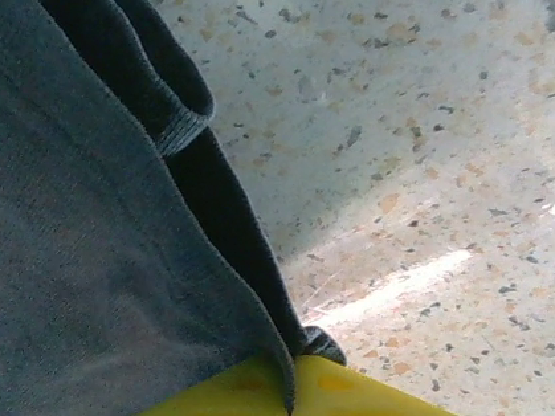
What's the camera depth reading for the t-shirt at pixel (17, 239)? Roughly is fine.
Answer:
Approx. 119 mm
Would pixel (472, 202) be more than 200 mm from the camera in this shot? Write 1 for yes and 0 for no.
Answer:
0
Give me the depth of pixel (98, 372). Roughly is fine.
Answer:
Approx. 134 mm
